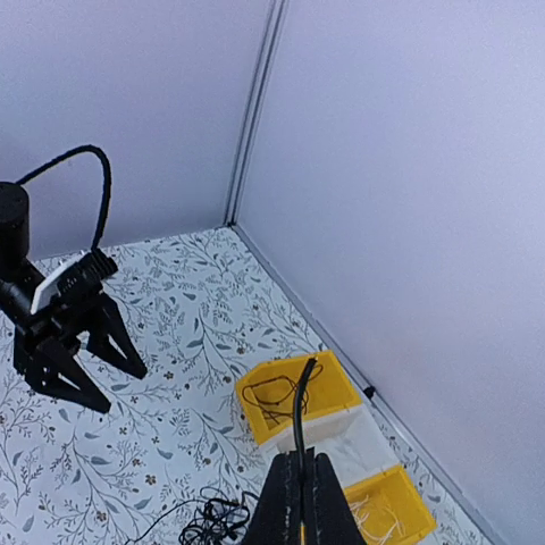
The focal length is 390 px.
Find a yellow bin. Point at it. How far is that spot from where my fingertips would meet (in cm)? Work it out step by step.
Where the fingertips would meet: at (302, 468), depth ~ 9.3 cm
Yellow bin: at (266, 391), depth ~ 66.9 cm
Forward = object depth - fingertip depth = 66.9 - 9.3 = 57.6 cm
Right of the fingertips ~ -5.6 cm
Down from the fingertips ~ 16.4 cm
Total distance = sqrt(forward**2 + right**2 + down**2) = sqrt(57.6**2 + (-5.6)**2 + 16.4**2) = 60.2 cm
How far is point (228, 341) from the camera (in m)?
0.743
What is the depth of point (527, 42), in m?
0.384
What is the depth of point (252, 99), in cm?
88.0
